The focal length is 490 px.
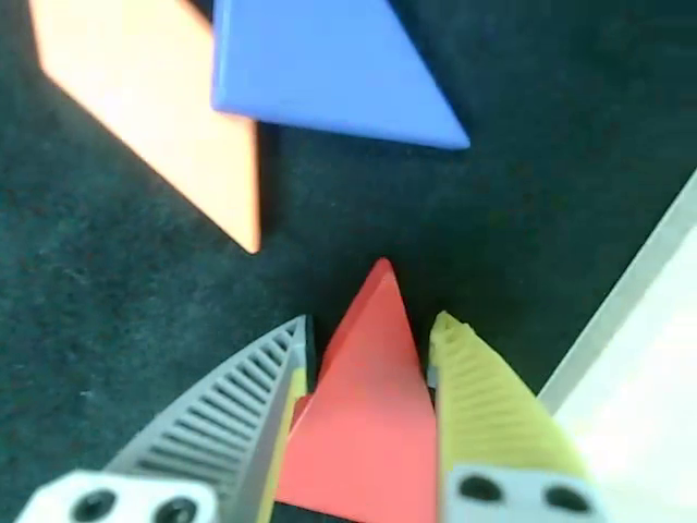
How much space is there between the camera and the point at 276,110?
86 millimetres

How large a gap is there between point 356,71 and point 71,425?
0.116 metres

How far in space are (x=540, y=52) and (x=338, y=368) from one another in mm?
78

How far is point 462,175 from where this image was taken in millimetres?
103

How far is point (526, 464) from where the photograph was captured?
0.261 ft

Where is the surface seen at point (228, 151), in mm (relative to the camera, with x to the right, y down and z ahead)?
(-20, -19, 91)

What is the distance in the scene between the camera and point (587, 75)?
0.311 feet

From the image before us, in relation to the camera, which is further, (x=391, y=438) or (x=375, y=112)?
(x=391, y=438)

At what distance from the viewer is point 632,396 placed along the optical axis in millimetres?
123

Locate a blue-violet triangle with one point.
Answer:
(327, 70)

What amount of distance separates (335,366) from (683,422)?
0.091 meters

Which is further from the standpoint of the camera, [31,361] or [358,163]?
[31,361]

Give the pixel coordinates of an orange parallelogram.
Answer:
[153,121]

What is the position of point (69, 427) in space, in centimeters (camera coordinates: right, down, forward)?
(-7.1, 4.6, 13.2)

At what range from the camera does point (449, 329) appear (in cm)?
11.5

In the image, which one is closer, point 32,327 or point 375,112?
point 375,112

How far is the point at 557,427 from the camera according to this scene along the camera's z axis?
87mm

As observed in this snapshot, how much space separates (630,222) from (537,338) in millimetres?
33

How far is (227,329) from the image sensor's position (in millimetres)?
119

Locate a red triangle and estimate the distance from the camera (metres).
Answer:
[364, 436], 0.126 metres
